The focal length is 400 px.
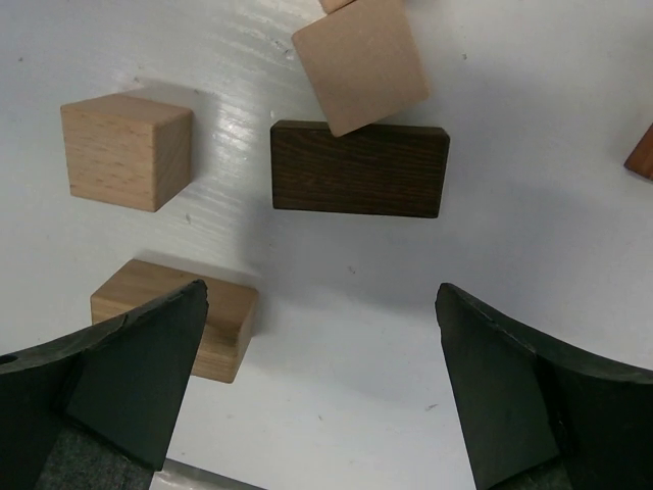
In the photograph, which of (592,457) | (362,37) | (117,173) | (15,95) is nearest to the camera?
(592,457)

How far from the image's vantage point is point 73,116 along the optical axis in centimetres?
12.1

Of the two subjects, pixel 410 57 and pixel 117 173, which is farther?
pixel 117 173

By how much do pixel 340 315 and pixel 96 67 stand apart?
136 mm

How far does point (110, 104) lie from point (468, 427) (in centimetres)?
15.0

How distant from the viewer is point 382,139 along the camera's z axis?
0.131 meters

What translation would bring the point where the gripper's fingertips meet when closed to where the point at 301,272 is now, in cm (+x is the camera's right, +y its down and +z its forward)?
(-0.9, -0.6, 2.5)

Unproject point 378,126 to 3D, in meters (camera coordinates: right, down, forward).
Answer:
(0.015, -0.040, 0.136)

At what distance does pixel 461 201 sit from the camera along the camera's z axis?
15.3 centimetres

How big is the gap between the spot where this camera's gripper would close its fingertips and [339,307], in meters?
0.034

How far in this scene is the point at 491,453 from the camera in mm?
97

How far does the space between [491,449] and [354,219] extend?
0.092 meters

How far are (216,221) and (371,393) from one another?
0.114 meters

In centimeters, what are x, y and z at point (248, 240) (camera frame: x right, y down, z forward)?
(-3.6, -0.1, 16.9)

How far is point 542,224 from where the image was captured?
0.508 ft

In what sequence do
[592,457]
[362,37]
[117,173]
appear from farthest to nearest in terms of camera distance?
[117,173] → [362,37] → [592,457]

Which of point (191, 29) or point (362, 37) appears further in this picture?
point (191, 29)

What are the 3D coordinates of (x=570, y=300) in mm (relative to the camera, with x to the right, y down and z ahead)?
(100, 24, 169)

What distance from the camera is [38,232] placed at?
17.6 centimetres

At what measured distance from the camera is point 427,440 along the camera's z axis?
21.4cm

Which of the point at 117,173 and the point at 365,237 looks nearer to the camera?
the point at 117,173

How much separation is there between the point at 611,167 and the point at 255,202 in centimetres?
13.3

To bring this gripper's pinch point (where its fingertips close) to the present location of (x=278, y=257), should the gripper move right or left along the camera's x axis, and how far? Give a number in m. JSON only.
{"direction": "left", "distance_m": 0.019}

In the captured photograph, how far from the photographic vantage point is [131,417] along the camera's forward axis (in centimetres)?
9.7

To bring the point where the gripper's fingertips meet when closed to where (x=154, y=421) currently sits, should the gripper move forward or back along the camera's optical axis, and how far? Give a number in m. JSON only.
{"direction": "back", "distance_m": 0.040}

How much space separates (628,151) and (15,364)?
184 mm

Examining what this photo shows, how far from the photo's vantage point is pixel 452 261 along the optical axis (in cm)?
16.5
